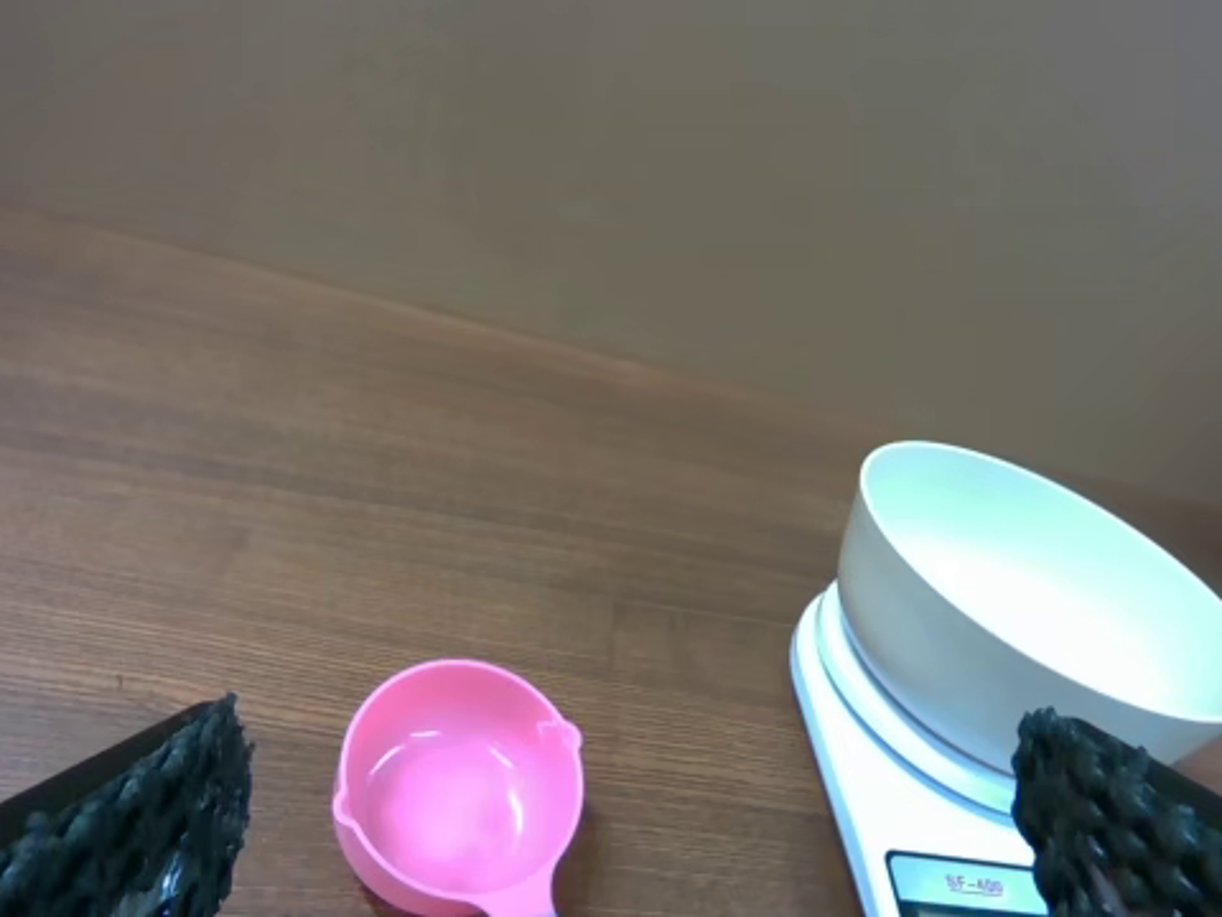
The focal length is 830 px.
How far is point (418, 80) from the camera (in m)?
0.518
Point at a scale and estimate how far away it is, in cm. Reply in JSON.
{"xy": [940, 857], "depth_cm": 28.7}
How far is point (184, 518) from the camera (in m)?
0.344
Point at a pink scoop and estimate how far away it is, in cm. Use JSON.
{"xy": [459, 762], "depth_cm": 27.0}
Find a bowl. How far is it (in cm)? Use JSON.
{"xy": [1024, 610], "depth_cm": 39.7}
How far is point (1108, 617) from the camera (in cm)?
37.7
